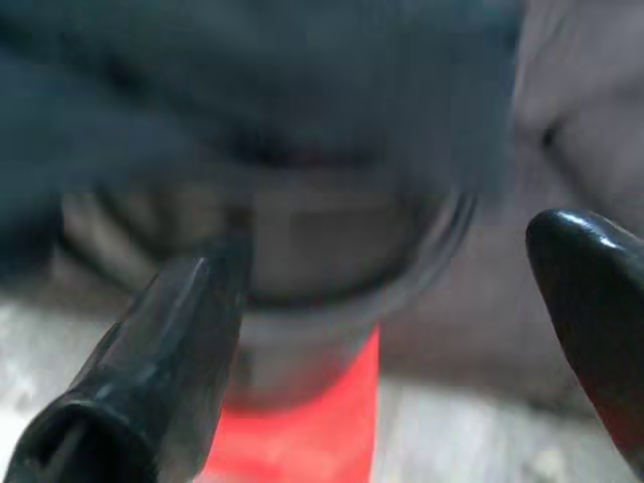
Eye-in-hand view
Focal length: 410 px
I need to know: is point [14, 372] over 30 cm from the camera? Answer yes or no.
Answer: Yes
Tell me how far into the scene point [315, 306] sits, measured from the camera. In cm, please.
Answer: I'd estimate 19.9 cm.
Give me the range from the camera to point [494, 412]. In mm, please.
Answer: I'd say 876 mm.
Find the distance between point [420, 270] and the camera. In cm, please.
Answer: Around 20.9 cm.
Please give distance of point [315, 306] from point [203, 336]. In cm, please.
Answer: Just about 13.5 cm.
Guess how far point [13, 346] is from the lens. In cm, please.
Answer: Roughly 82.7 cm from the viewpoint.
